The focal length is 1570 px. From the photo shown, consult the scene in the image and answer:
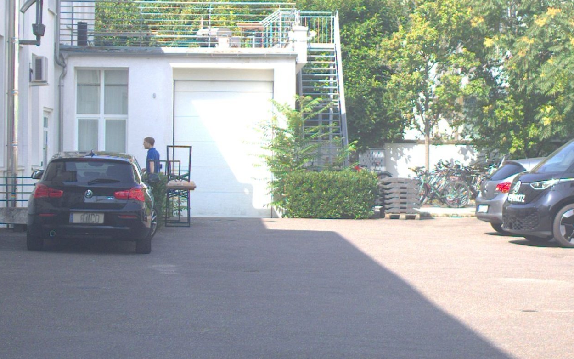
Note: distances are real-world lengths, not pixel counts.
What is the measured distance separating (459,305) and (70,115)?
22732mm

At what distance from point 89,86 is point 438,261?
1706 cm

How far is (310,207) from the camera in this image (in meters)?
35.9

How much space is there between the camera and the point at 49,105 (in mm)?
34513

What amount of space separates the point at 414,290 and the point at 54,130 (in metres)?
18.6

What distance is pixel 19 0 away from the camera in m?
28.9

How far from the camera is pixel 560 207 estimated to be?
2586cm

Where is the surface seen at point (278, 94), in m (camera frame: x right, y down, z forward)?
(-0.22, -2.06, 38.57)

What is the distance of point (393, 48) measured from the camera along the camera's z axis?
4905cm

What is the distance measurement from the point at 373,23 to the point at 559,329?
117 feet

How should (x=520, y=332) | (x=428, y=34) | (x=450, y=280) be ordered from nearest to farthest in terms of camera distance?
(x=520, y=332)
(x=450, y=280)
(x=428, y=34)

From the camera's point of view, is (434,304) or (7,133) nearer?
(434,304)

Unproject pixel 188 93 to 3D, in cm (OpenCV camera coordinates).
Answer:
(-242, -209, 3849)

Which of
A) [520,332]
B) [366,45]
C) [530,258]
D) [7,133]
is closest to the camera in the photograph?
[520,332]

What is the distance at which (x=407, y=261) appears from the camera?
2275 cm

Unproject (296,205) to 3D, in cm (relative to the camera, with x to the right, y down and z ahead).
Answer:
(23, 61, 3768)

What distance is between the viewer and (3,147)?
26663 millimetres

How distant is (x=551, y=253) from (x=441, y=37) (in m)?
18.9

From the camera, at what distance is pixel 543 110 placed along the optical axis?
45685 millimetres

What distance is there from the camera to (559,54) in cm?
4501

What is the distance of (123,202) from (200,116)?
16722mm

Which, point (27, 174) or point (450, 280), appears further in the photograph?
point (27, 174)

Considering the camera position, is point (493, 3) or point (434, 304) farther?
point (493, 3)
